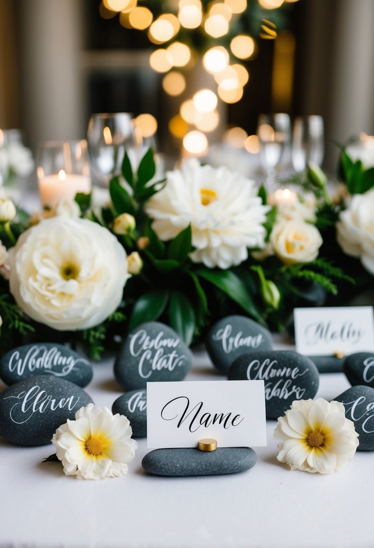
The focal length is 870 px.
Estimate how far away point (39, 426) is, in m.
0.722
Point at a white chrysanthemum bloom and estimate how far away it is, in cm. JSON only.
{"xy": [210, 212], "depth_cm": 84.4}
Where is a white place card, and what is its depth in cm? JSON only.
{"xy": [206, 413], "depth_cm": 71.1}
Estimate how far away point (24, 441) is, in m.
0.725
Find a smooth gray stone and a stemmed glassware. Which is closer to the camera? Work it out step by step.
Smooth gray stone: at (200, 461), depth ≈ 69.3 cm
Stemmed glassware: at (112, 143), depth ≈ 110.7 cm
Comparison: 69.3 < 110.7
Closer to the camera: smooth gray stone
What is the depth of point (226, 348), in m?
0.844
